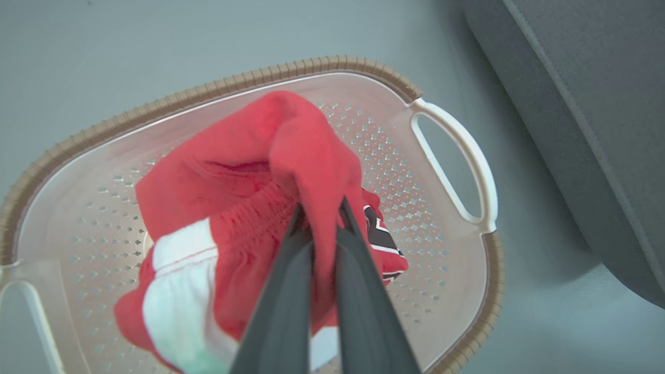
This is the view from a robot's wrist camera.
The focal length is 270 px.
**Question:** In three-dimensional space, how far apart are the point at (43, 179) and the point at (513, 121) (mm)? Roughly is fine. Number only.
**Answer:** 543

**Question:** what is distance of the point at (139, 19) to the camera
In mm, please. Roughly is fine. Number only.
**Answer:** 341

**Question:** closest to cam between the point at (513, 121) and the point at (43, 179)?
**Answer:** point at (43, 179)

**Question:** How big is the depth gap between the point at (559, 317) and the point at (89, 321) (mm)? Roughly is fine. Number only.
**Answer:** 188

**Question:** Measure the straight-line distance from the point at (89, 321) to the point at (139, 19). In mm, please. Roughly is fine. Number only.
**Answer:** 372

**Question:** Does the point at (539, 47) or the point at (105, 212) sit farther from the camera?
**Answer:** point at (539, 47)

